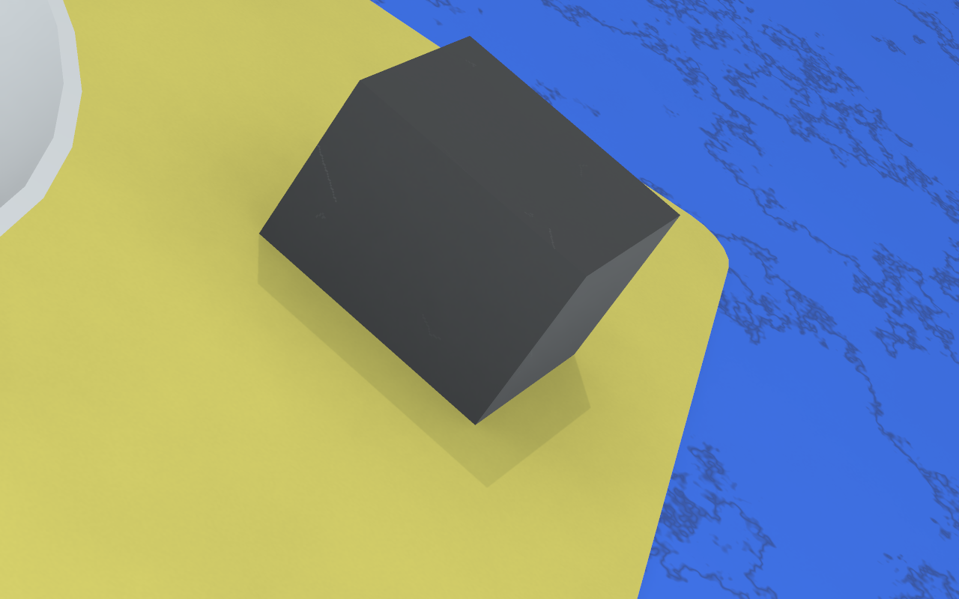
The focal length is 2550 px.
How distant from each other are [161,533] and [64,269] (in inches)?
2.43

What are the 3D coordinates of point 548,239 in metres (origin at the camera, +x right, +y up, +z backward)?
(0.012, 0.011, -0.458)

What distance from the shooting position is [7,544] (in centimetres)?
37.8

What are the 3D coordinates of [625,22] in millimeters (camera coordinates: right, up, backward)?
(38, 72, -662)

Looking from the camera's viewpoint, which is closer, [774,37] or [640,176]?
[640,176]

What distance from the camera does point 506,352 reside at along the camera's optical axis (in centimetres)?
46.7

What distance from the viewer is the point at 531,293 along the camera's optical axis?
461mm

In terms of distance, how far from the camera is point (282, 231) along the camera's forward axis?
18.93 inches

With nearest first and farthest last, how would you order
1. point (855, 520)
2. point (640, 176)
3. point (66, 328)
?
point (66, 328) < point (855, 520) < point (640, 176)

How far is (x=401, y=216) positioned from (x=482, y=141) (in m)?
0.021

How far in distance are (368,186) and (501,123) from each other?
3.1cm

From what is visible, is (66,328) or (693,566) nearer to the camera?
(66,328)

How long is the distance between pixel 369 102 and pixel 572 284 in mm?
50

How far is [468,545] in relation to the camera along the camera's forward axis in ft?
1.454

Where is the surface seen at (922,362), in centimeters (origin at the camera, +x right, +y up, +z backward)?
(10.5, -1.5, -60.4)

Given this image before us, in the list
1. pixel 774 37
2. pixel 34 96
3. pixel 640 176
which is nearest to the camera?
pixel 34 96

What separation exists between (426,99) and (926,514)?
0.153 meters

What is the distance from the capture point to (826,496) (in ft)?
1.734

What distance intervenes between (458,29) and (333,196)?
5.44 inches

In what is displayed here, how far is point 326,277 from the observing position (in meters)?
0.479

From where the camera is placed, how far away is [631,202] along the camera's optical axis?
0.488 metres

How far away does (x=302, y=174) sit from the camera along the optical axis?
1.560 ft
